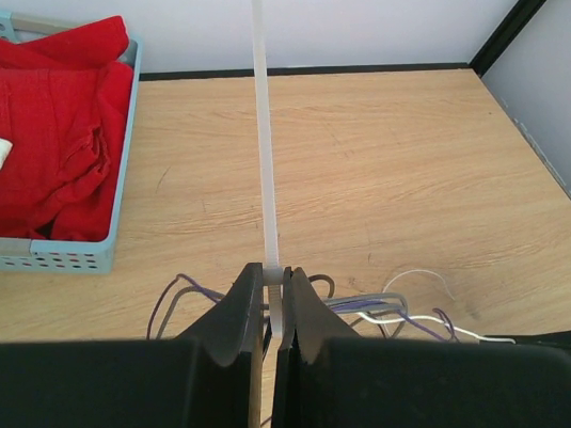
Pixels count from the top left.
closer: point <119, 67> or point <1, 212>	point <1, 212>
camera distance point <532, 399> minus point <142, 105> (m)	-0.525
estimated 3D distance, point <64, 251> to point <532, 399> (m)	0.371
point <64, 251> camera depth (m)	0.341
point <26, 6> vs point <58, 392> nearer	point <58, 392>
